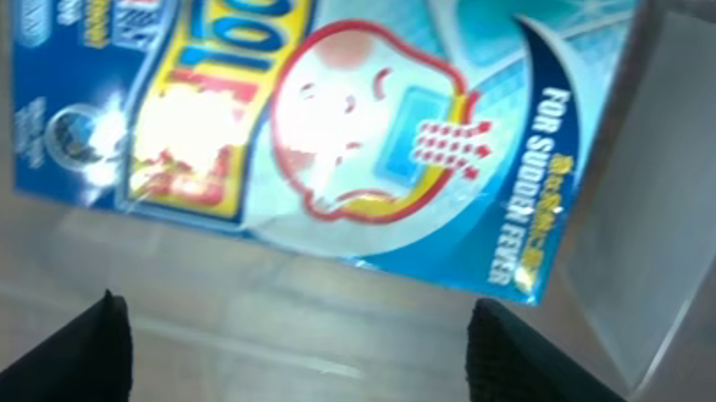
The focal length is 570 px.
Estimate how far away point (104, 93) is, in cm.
16.8
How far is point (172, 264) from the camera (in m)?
0.22
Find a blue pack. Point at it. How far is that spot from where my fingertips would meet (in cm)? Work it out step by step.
Where the fingertips would meet: at (297, 343), depth ≈ 9.5 cm
Blue pack: at (313, 78), depth ≈ 15.8 cm
Ahead = object depth - fingertip depth = 15.8 - 9.5 = 6.3 cm
Right of the fingertips ≈ 0.4 cm
Down from the fingertips ≈ -5.0 cm
Distance = √(ahead² + right² + down²) = √(6.3² + 0.4² + (-5.0)²) = 8.1 cm
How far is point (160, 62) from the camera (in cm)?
16.2
